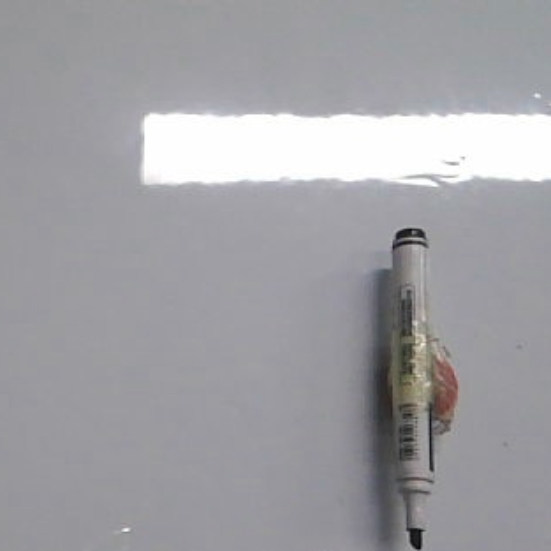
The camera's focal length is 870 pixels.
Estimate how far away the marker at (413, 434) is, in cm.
37.2
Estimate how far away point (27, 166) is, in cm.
39.9
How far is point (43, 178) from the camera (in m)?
0.397
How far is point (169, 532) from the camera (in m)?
0.349
